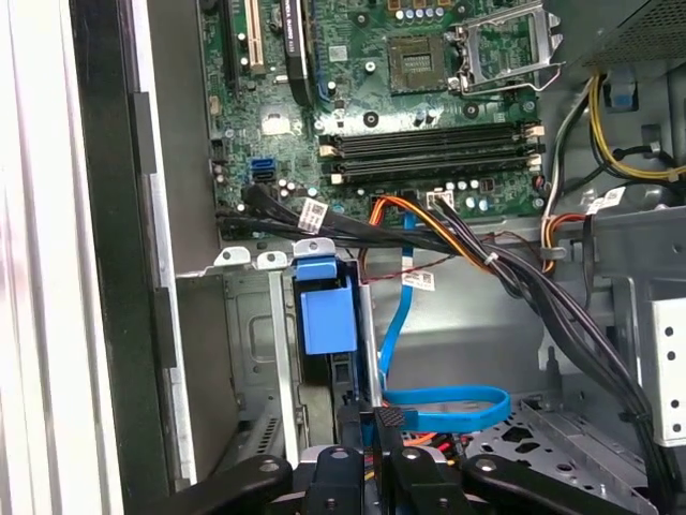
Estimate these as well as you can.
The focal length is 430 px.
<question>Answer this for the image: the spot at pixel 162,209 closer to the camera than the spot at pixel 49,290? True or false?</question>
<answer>true</answer>
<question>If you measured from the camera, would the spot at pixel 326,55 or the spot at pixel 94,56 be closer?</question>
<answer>the spot at pixel 94,56</answer>
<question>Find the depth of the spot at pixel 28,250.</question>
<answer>33.9 cm</answer>
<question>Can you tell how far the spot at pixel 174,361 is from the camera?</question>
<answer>16.8 cm</answer>
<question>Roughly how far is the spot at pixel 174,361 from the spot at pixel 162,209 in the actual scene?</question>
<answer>6.0 cm</answer>
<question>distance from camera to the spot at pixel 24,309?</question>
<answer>33.9 cm</answer>
